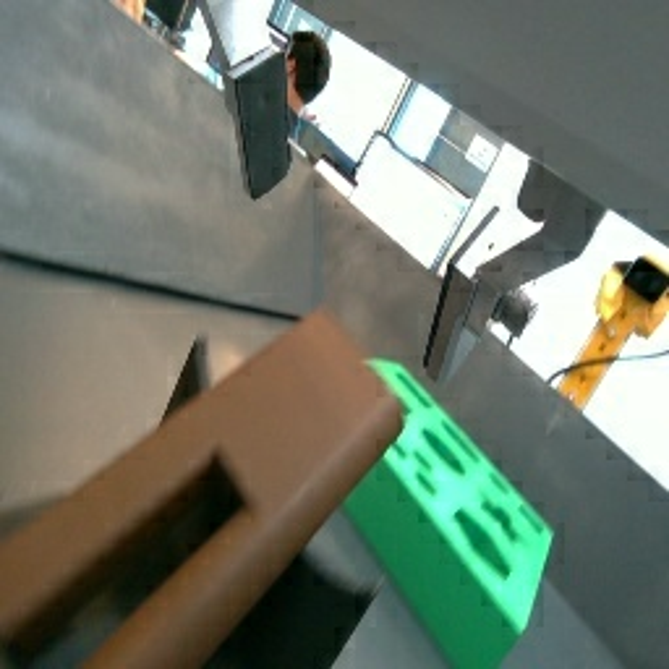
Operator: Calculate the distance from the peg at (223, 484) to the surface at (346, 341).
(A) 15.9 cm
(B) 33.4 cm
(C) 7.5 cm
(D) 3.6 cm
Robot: C
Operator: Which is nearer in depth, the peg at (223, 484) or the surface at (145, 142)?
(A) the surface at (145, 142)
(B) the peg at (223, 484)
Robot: B
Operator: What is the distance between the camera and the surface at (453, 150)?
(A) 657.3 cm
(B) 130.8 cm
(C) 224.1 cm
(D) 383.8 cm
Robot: D
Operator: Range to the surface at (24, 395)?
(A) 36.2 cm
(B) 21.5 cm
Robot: B
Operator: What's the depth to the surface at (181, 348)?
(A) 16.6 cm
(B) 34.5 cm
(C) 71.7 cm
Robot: B
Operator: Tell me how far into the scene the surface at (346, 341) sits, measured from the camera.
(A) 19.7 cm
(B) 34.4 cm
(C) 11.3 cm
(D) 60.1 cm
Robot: A
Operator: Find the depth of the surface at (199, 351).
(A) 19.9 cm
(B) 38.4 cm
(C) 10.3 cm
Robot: A
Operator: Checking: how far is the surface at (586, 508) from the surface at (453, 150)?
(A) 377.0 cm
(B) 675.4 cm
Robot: A
